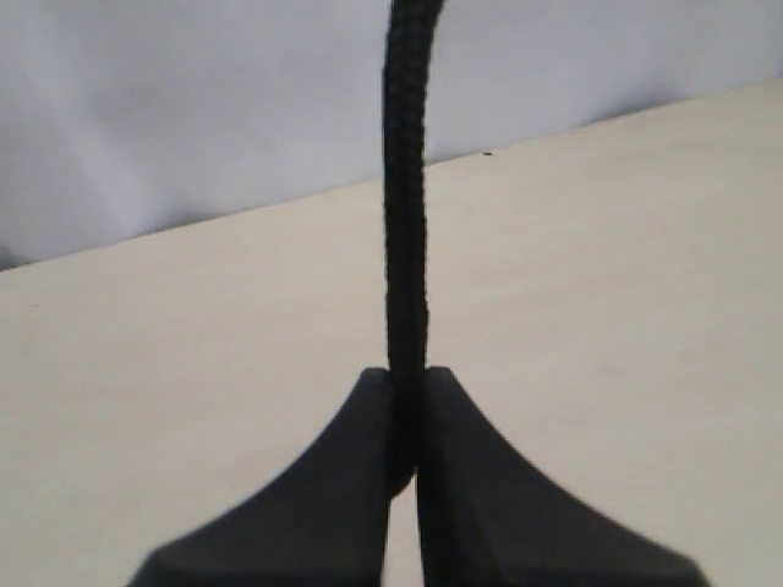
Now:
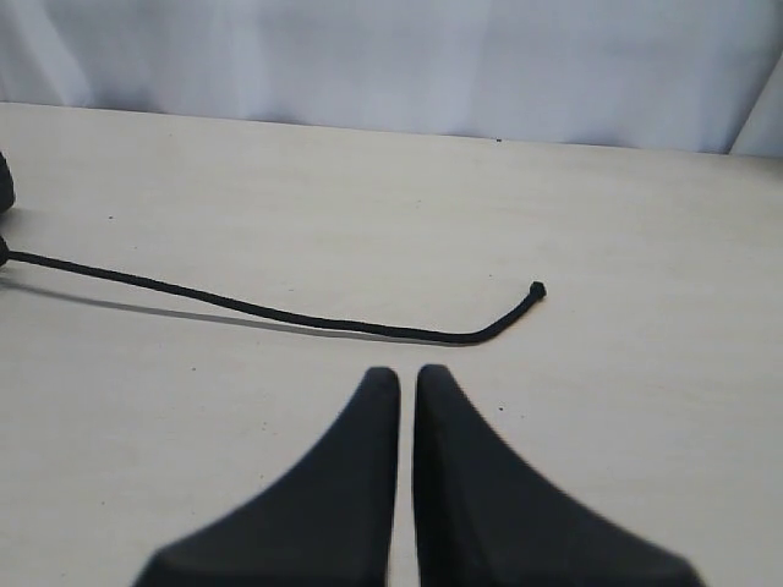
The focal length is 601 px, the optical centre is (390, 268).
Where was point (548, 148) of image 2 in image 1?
[557, 141]
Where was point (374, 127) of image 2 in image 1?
[310, 190]
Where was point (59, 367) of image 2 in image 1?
out of view
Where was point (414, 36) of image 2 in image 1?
[314, 58]
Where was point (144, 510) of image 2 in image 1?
out of view
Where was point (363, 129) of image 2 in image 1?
[296, 196]
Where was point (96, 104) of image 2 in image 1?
out of view
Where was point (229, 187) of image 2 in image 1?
[117, 390]
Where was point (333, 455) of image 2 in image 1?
on the gripper
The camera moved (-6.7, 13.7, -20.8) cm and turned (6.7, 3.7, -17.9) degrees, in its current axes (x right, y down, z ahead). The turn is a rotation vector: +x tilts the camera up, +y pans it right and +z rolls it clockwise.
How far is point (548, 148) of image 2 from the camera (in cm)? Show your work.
Match in image 1: (557, 141)
Lens distortion: small
With the camera's turn undone = (557, 141) rotated by (-6.7, -3.7, 17.9) degrees = (534, 263)
Shift in y = 263 − 148 = 115 px
Pixels from centre = 263 − 268 = -5 px
Depth = (focal length × move down − pixels from centre × move ahead) ÷ shift = (601 × 13.7 − (-5) × (-20.8)) ÷ 115 = (8233.7 − 104) ÷ 115 = 8129.7 ÷ 115 = 70.7 cm
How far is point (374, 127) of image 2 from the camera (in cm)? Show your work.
Match in image 1: (310, 190)
Lens distortion: small
With the camera's turn undone = (310, 190) rotated by (-6.7, -3.7, 17.9) degrees = (289, 232)
Shift in y = 232 − 127 = 105 px
Pixels from centre = 232 − 268 = -36 px
Depth = (focal length × move down − pixels from centre × move ahead) ÷ shift = (601 × 13.7 − (-36) × (-20.8)) ÷ 105 = (8233.7 − 748.8) ÷ 105 = 7484.9 ÷ 105 = 71.3 cm
